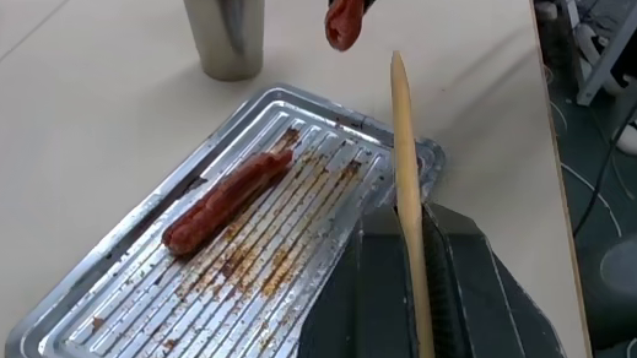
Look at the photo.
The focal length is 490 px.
To grab the wooden skewer at (x=408, y=202) from the side while staying clear of the silver cup at (x=225, y=3), approach from its right or left side, camera's view? -> right
Which way in the image would the wooden skewer at (x=408, y=202) need to slide to cover the silver cup at (x=225, y=3), right or left? -> left
After a quarter turn to the left, which edge would the sausage at (x=217, y=206) be closer to, the top or bottom? -> bottom
Discarding the one that sits lower in the picture, which of the wooden skewer at (x=408, y=202) or the silver cup at (x=225, y=3) is kept? -> the silver cup
